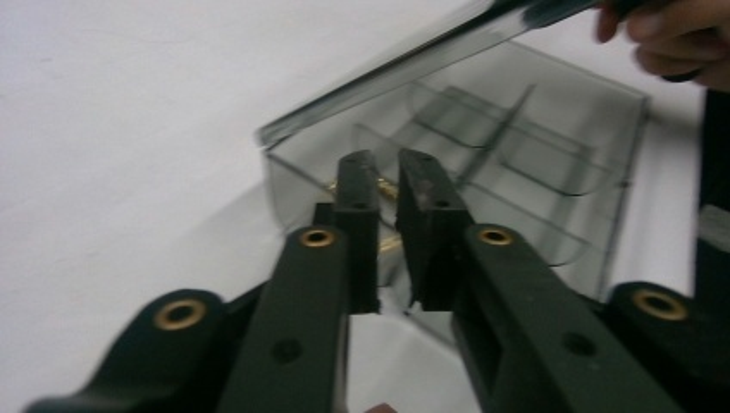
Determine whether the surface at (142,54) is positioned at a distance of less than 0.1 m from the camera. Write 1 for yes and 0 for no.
0
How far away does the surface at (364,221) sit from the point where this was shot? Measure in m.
0.081 m
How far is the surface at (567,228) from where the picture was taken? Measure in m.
0.195 m
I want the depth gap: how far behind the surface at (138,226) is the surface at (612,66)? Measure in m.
0.185 m
